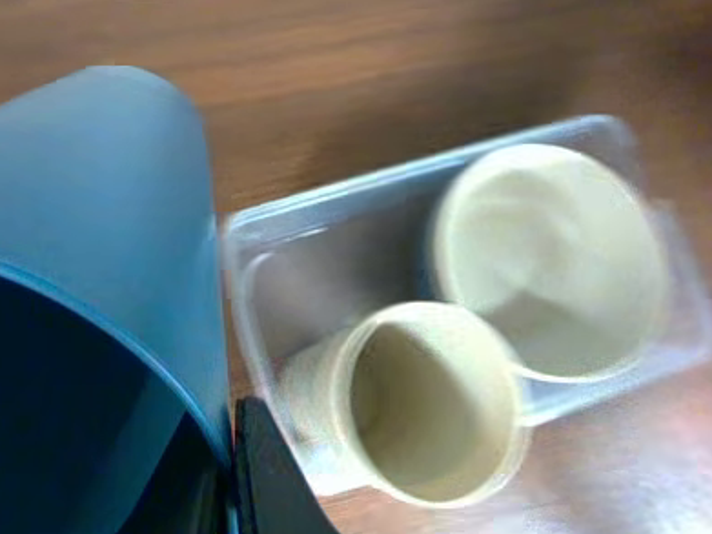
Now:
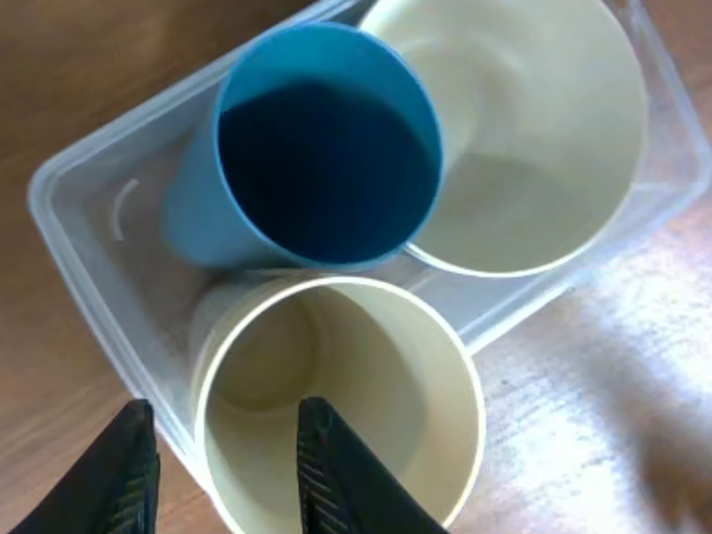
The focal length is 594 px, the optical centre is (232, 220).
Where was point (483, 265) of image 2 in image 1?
[525, 365]
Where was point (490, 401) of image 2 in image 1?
[511, 511]
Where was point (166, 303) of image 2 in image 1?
[265, 351]
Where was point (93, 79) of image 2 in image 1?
[251, 174]
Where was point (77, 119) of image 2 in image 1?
[233, 198]
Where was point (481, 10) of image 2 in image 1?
[547, 188]
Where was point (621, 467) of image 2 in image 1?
out of view
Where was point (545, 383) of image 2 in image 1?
[561, 508]
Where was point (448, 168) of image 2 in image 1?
[504, 301]
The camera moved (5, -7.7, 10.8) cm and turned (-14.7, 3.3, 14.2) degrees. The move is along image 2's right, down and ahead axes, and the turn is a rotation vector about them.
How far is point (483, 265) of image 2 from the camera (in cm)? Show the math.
In image 1: (525, 365)
Lens distortion: small
Corrected for the turn = (525, 365) rotated by (14.7, -3.3, -14.2) degrees = (487, 141)
Disparity in y = 141 - 265 = -124 px
Pixels from centre = 141 - 220 = -79 px
Depth = (focal length · move down - pixels from centre · move ahead) / disparity = (594 · (-7.7) - (-79) · 10.8) / (-124) = (-4573.8 - (-853.2)) / (-124) = -3720.6 / (-124) = 30.0 cm
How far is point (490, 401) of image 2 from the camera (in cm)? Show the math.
In image 1: (511, 511)
Lens distortion: small
Corrected for the turn = (511, 511) rotated by (14.7, -3.3, -14.2) degrees = (491, 273)
Disparity in y = 273 - 401 = -128 px
Pixels from centre = 273 - 220 = 53 px
Depth = (focal length · move down - pixels from centre · move ahead) / disparity = (594 · (-7.7) - 53 · 10.8) / (-128) = (-4573.8 - 572.4) / (-128) = -5146.2 / (-128) = 40.2 cm
